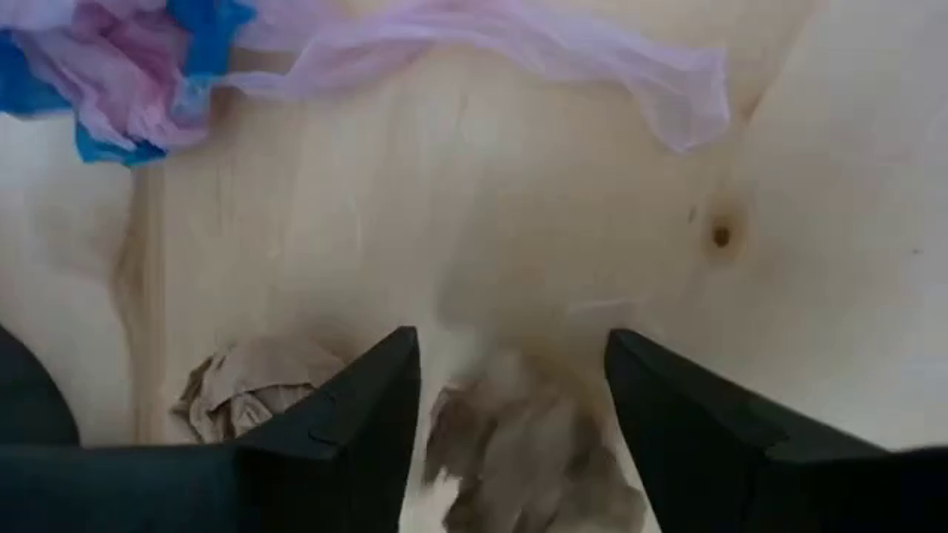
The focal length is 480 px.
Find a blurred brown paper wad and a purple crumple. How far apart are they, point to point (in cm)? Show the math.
Blurred brown paper wad: at (517, 443), depth ~ 11.5 cm
Purple crumple: at (102, 59), depth ~ 10.5 cm
Gap across the image ~ 12.8 cm
Depth gap = 11.5 - 10.5 = 1.0 cm
Straight-line distance = sqrt(gap across the image**2 + depth gap**2) = sqrt(12.8**2 + 1.0**2) = 12.8 cm
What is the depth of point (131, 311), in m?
0.14
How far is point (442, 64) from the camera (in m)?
0.10
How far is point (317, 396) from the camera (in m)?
0.07
